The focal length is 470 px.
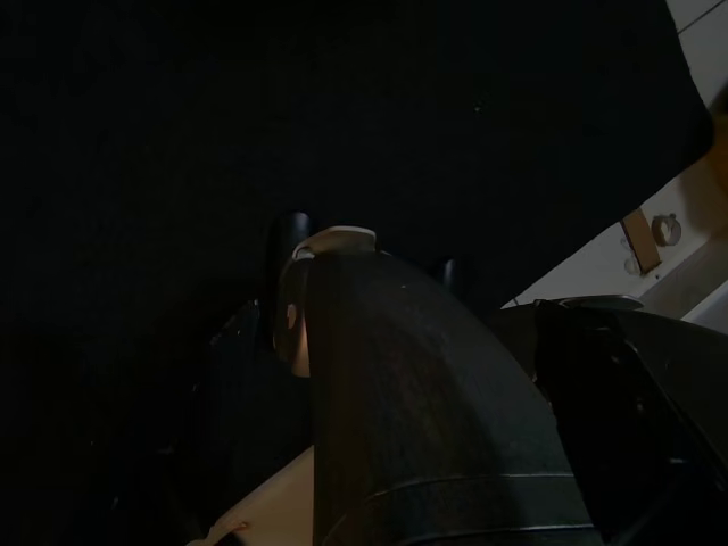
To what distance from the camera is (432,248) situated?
0.71 m

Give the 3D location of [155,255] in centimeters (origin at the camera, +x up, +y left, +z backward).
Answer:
(2.1, 27.6, -59.6)

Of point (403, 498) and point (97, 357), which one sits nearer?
point (403, 498)

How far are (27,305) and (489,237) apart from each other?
0.64 meters

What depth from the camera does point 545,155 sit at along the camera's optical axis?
2.418 ft

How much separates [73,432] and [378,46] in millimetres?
655

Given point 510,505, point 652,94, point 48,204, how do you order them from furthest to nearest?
point 652,94, point 48,204, point 510,505

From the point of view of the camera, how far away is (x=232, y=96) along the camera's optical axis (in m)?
0.59

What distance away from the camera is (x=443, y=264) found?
27.98 inches

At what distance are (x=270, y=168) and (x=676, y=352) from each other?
1.712 feet

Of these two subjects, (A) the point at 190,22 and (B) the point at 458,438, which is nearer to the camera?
(B) the point at 458,438

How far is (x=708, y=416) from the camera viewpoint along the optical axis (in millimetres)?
189

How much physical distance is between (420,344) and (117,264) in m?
0.54

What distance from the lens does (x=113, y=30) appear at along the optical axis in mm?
545

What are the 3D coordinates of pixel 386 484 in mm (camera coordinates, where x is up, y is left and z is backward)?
(-49, -4, -107)

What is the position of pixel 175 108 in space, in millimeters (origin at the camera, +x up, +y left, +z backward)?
(204, 242, -576)

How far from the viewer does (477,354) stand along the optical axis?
145 mm

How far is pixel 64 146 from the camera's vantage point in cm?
55.1

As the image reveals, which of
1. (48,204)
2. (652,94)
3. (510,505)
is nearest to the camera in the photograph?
(510,505)

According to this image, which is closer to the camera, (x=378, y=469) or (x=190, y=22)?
(x=378, y=469)

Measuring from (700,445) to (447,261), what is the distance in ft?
2.13

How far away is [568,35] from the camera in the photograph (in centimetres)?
71.5

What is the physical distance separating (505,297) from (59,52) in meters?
0.69
